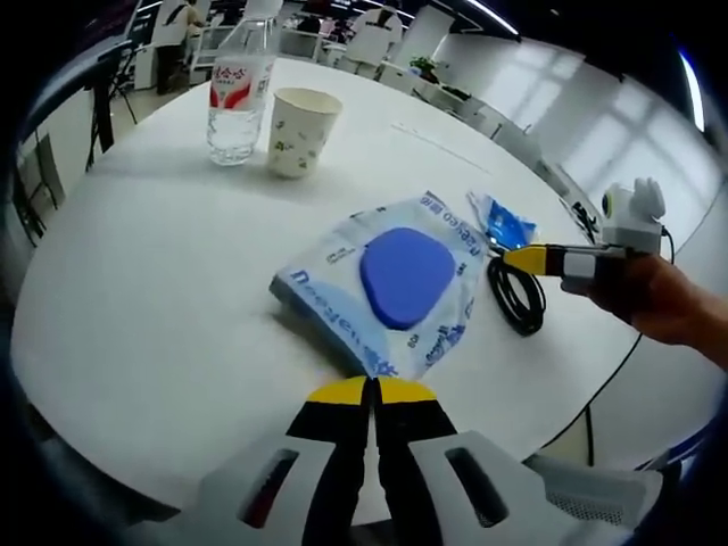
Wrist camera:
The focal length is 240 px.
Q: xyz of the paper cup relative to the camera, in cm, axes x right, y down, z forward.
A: (-5.5, -12.8, 15.9)
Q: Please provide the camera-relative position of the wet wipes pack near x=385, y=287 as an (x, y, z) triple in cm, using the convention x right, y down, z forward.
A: (1.0, 1.1, 17.9)
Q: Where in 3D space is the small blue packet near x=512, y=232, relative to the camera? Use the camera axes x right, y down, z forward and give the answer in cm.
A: (24.0, -6.7, 35.8)
